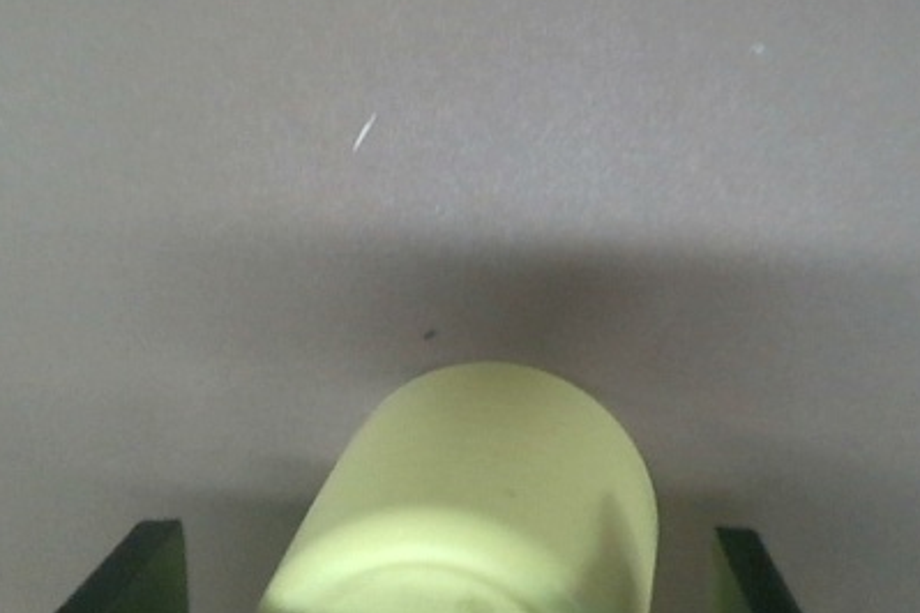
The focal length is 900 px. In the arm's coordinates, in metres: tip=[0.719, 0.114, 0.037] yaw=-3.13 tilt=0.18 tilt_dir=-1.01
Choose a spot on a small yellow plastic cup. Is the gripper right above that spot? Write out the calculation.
Small yellow plastic cup: pixel (455, 591)
Where the gripper would land: (456, 549)
Gap right in the image ≈ 0.006 m
Gap up in the image ≈ 0.009 m (measured parallel to the ground, though from here the point appears below the landing spot)
Image right, in the arm's axes = (cos(yaw), sin(yaw)) = (cos(-3.13), sin(-3.13)) = (-1.000, -0.012)
Image up, in the arm's axes = (-sin(yaw), cos(yaw)) = (0.012, -1.000)
Move = gap right * image right + gap up * image up = 0.006 * (-1.000, -0.012) + 0.009 * (0.012, -1.000) = (-0.006, -0.009) m
Goal = tip + move = (0.719, 0.114) + (-0.006, -0.009) = (0.713, 0.105) m
Distance to move = sqrt((-0.006)^2 + (-0.009)^2) = 0.011 m
Lined up (within 0.02 m)? 0.011 < 0.02, so yes
